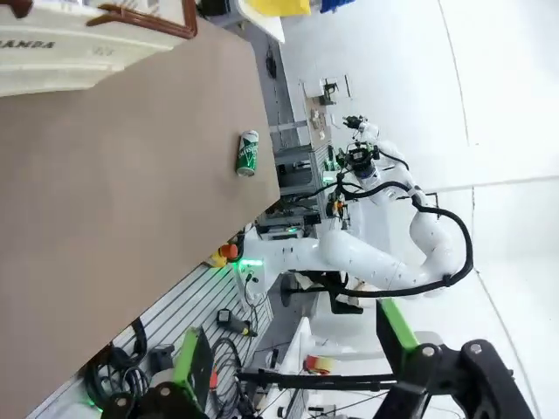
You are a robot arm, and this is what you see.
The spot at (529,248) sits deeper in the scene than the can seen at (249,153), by 3.10 m.
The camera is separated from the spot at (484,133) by 3.64 m.
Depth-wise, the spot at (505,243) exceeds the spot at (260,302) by 2.85 m.
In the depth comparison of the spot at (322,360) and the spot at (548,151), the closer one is the spot at (322,360).
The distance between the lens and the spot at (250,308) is 1.14 m.
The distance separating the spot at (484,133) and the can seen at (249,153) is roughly 4.16 m.
